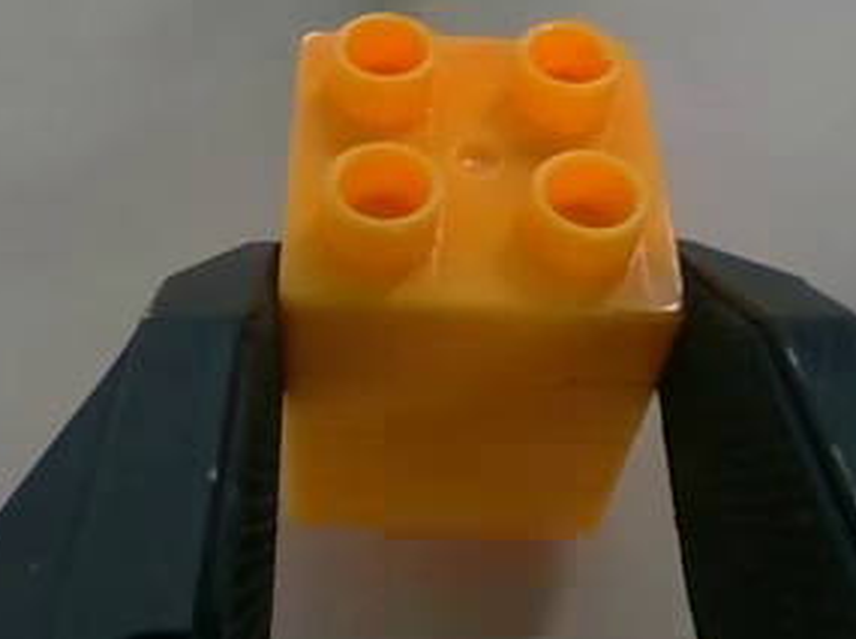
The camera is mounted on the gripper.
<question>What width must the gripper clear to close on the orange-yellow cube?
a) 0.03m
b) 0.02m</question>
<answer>a)</answer>
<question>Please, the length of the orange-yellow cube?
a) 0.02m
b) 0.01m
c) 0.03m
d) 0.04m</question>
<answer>d)</answer>
